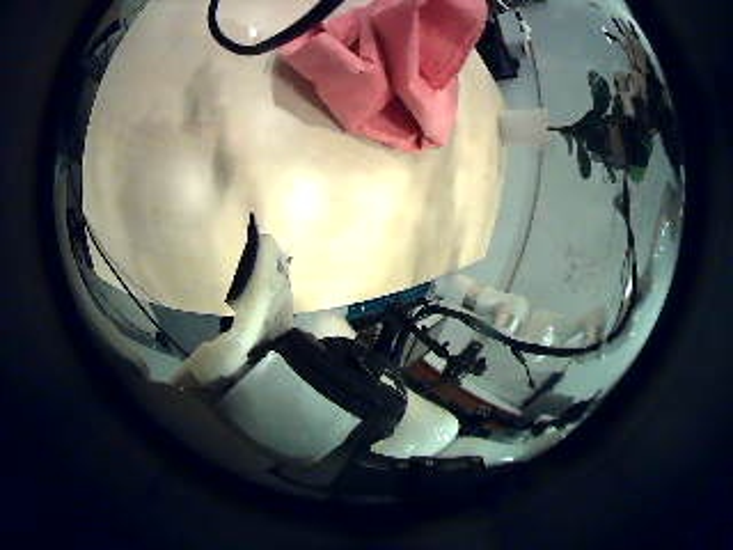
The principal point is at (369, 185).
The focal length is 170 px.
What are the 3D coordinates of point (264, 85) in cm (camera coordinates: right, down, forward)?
(-11.7, -11.1, 15.8)

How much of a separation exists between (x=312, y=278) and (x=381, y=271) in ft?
0.444

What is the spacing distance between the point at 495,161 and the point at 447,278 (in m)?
0.488

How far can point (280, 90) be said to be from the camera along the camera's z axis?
0.169 m

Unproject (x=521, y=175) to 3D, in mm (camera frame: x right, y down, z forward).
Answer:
(1052, -71, 951)

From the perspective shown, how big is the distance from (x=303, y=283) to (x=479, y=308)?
0.496m

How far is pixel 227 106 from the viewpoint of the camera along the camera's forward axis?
0.459ft

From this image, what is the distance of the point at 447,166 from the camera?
382mm

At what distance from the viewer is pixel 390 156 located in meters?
0.277

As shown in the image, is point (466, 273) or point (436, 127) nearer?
point (436, 127)

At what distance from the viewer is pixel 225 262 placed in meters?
0.157

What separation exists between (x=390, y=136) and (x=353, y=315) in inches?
15.74

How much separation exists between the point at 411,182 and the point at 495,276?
4.094ft

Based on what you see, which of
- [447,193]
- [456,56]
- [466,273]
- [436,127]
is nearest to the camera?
[456,56]

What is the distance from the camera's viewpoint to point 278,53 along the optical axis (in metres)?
0.157

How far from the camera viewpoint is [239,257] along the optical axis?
16.6 cm

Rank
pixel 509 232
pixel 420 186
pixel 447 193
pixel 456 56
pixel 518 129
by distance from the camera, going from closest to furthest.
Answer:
1. pixel 456 56
2. pixel 420 186
3. pixel 447 193
4. pixel 518 129
5. pixel 509 232

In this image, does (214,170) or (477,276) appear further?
(477,276)

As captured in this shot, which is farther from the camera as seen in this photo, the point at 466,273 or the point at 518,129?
the point at 466,273

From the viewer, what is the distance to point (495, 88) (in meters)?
0.561

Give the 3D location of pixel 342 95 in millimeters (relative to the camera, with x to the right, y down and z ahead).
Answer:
(-26, -87, 155)

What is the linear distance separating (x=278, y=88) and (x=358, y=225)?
0.705 ft

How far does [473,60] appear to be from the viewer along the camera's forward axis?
42.6 centimetres
